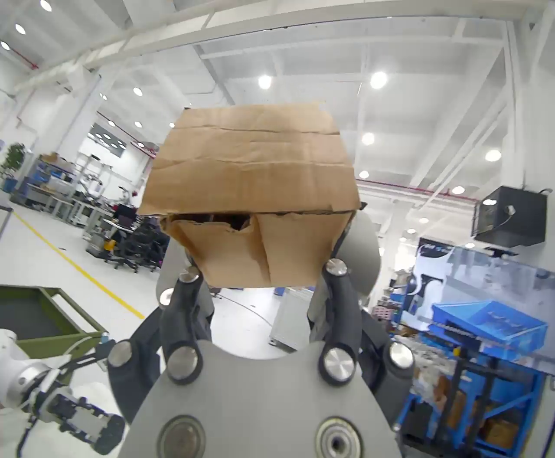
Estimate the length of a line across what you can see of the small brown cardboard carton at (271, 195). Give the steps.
Real size ≈ 7.8 cm
Edges: (143, 198), (358, 193)
Size in the image = sqrt((358 - 143)^2 + (198 - 193)^2) = 215 px
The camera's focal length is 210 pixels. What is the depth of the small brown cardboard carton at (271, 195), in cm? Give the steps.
Distance from the camera = focal length * real size / size in the image = 210 * 7.8 / 215 = 7.6 cm
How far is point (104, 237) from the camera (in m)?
4.159
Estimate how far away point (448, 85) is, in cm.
285.5
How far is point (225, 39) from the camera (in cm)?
347.1
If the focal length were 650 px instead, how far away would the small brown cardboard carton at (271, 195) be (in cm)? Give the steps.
Distance from the camera = focal length * real size / size in the image = 650 * 7.8 / 215 = 23.6 cm
